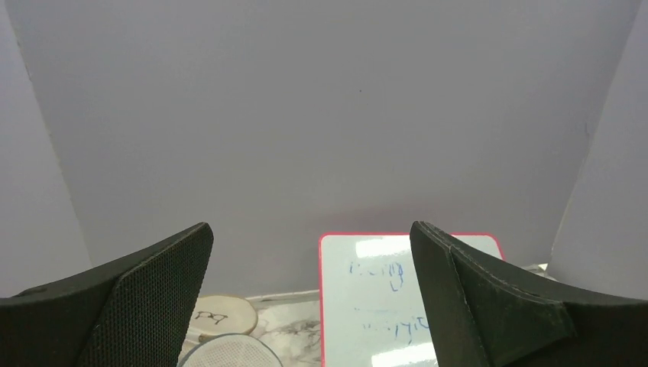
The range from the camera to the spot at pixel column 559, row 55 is 73.3 centimetres.
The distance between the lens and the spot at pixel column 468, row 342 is 9.1 centimetres.
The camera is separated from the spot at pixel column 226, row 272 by 77.6 centimetres.
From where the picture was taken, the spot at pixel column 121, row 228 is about 68.3 centimetres away.
